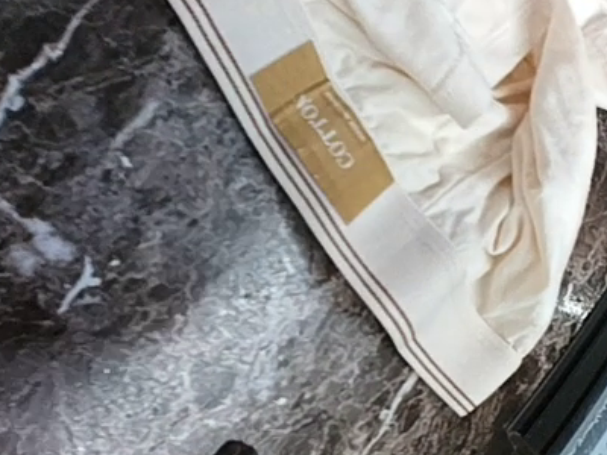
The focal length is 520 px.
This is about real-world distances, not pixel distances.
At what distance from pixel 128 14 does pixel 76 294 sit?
0.081 metres

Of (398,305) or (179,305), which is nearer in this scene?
(179,305)

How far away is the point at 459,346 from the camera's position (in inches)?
7.80

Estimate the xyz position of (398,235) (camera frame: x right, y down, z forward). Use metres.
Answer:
(0.033, 0.003, 0.179)

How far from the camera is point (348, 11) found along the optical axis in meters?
0.157

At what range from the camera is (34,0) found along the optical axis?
0.403 ft

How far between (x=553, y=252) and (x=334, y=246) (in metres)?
0.086

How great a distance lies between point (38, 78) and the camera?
12.7 centimetres

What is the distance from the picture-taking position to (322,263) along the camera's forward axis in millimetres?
173

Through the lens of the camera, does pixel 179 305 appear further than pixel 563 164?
No

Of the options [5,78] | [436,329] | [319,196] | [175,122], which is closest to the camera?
[5,78]

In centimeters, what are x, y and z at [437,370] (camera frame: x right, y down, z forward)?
(5.2, 5.7, 19.6)

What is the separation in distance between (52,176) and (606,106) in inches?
8.50

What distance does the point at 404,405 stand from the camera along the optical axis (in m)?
0.196

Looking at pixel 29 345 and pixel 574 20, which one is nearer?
pixel 29 345

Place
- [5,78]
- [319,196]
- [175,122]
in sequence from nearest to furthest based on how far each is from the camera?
[5,78]
[175,122]
[319,196]

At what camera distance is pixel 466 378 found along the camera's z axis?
0.667 feet

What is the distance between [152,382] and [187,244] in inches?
1.74

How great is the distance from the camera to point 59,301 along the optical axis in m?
0.137

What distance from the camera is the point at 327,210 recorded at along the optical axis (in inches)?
6.66

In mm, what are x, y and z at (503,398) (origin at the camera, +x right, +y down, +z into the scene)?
(92, 82, 224)

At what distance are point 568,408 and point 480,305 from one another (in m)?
0.113

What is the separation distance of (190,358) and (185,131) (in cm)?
6.9
